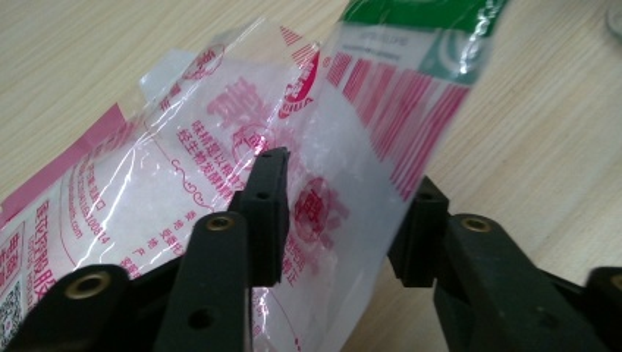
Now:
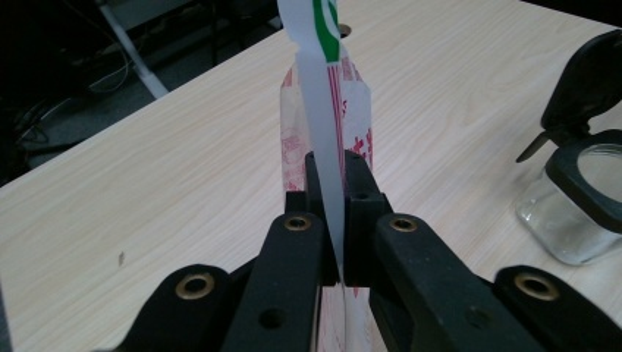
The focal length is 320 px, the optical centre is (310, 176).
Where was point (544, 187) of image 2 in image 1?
out of view
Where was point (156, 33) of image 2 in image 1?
out of view
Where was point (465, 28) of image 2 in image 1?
out of view
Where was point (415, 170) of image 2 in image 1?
out of view
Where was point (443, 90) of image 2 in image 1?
out of view
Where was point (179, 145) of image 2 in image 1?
[28, 15]
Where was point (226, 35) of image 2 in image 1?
out of view
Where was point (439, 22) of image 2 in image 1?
out of view
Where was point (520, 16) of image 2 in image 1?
out of view
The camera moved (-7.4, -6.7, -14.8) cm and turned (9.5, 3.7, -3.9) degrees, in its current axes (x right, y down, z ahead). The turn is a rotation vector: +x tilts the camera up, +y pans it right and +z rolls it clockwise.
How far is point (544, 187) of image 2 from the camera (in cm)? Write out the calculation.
In image 1: out of view, so can't triangulate
Estimated depth ~ 26.0 cm
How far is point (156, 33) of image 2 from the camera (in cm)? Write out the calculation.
In image 1: out of view, so can't triangulate
Estimated depth ~ 191.6 cm
